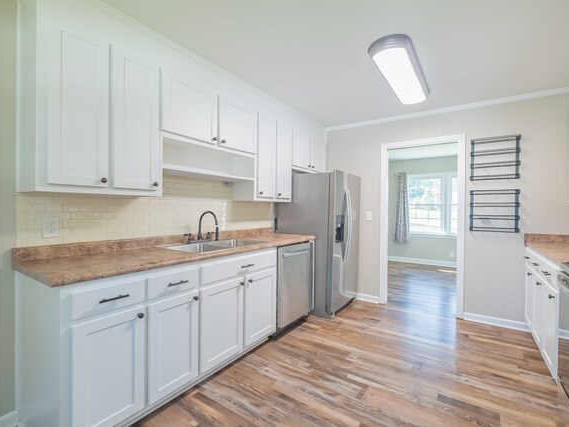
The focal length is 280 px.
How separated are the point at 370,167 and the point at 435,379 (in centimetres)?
257

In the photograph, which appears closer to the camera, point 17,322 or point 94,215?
point 17,322

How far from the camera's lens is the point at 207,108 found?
2306mm

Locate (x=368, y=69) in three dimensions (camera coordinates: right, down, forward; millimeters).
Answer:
(721, -1229, 2355)

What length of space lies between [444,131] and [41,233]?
3884mm

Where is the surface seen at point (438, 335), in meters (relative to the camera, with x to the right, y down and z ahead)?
(1.54, 1.21, 2.72)

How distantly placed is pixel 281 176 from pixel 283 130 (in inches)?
21.1

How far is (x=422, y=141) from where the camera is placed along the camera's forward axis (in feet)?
11.2

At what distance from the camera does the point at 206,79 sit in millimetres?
2314

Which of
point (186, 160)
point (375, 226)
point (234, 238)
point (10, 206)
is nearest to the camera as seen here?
point (10, 206)

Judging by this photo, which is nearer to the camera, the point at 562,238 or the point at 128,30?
the point at 128,30

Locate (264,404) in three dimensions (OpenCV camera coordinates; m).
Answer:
(-0.12, 1.22, 1.78)

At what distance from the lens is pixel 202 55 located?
224cm

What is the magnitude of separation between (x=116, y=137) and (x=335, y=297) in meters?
2.62

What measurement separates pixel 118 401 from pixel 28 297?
0.74m

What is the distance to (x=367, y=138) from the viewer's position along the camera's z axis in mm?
3820

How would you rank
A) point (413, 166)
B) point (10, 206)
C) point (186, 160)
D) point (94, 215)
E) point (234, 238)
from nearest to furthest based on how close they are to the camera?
point (10, 206) → point (94, 215) → point (186, 160) → point (234, 238) → point (413, 166)

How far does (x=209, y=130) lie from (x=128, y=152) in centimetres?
69

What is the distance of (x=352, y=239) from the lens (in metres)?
3.60

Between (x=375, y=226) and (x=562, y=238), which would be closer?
(x=562, y=238)

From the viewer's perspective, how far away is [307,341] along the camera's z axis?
8.61ft

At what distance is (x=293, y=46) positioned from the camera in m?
2.08

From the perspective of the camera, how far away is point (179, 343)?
69.7 inches
